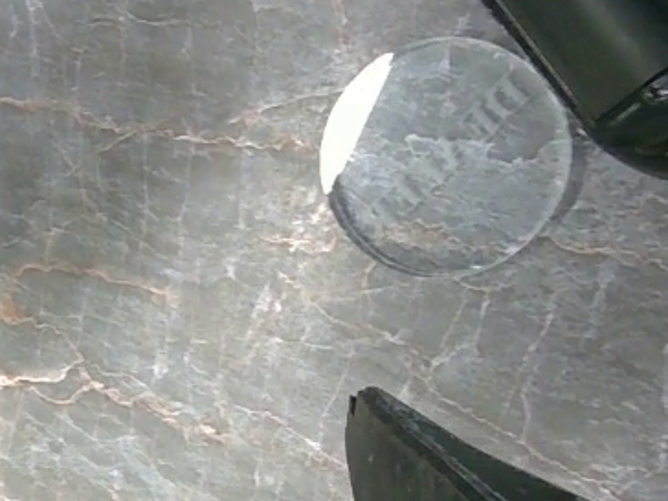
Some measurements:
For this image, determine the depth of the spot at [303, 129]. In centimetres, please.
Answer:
Around 22.0 cm.
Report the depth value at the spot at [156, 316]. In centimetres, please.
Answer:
Maybe 24.3 cm.
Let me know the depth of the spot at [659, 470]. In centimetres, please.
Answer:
About 20.1 cm.
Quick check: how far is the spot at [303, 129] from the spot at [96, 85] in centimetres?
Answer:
Just about 7.0 cm.
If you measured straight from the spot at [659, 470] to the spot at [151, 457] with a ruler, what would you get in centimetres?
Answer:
approx 14.3 cm
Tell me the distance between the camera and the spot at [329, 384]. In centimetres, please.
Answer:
About 22.6 cm.
